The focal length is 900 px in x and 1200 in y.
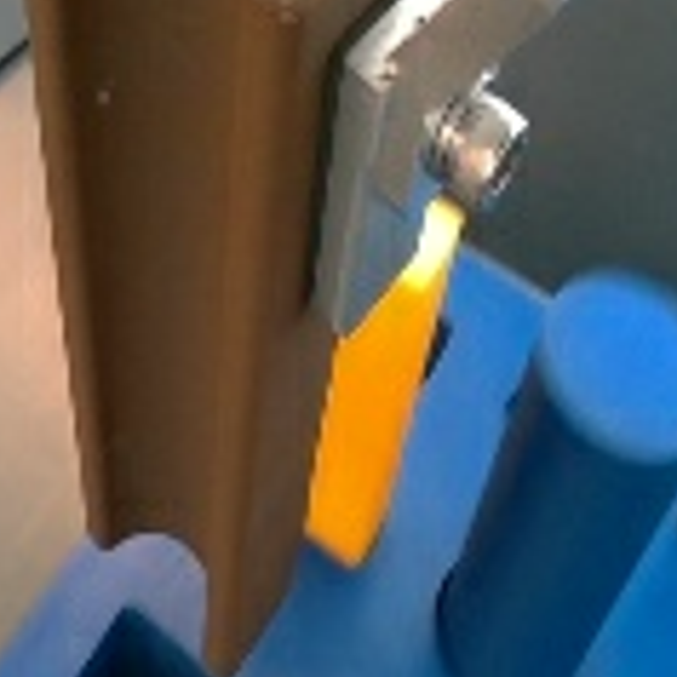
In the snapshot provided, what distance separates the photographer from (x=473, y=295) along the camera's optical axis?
360 mm

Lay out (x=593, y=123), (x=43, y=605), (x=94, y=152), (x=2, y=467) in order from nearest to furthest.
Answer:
(x=94, y=152) → (x=43, y=605) → (x=2, y=467) → (x=593, y=123)

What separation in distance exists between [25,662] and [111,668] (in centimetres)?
3.1

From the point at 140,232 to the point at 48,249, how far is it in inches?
10.83

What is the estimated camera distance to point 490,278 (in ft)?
1.203

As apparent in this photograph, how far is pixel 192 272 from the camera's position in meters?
0.157

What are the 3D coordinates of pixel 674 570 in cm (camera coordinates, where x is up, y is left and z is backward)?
(-5.7, -10.8, -31.4)

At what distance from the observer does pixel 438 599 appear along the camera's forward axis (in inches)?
11.44

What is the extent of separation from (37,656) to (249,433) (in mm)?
148

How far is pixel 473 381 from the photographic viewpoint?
34.0cm

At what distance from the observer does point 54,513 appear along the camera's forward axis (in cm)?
34.0

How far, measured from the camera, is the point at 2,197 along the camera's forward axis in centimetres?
42.0

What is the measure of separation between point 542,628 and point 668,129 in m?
0.210

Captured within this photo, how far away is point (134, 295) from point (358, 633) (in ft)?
0.484

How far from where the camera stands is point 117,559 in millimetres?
280

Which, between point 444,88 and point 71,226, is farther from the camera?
point 71,226

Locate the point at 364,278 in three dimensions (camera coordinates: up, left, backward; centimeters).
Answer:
(0.7, -0.3, -13.3)

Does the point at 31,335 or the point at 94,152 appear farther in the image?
the point at 31,335

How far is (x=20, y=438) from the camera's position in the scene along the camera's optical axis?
0.355 metres

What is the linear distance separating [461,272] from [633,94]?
0.327 ft

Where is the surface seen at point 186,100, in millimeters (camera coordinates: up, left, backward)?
(28, 24, -137)

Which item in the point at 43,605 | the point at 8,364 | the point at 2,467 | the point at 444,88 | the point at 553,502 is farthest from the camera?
the point at 8,364

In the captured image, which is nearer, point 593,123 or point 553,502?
point 553,502
